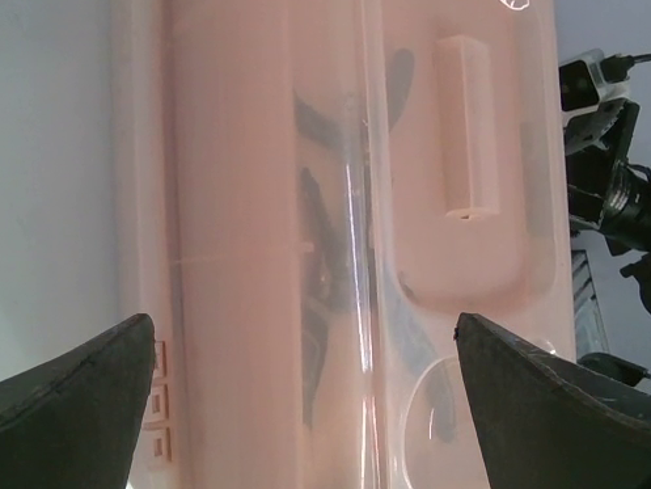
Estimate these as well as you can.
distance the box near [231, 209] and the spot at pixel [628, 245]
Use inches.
about 14.9 in
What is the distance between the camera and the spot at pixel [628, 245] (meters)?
about 0.439 m
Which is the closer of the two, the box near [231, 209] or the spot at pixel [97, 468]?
the spot at pixel [97, 468]
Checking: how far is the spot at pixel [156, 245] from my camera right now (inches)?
about 9.3 in
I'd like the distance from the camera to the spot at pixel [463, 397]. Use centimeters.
about 21.2 cm
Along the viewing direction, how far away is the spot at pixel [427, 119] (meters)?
about 0.225 m
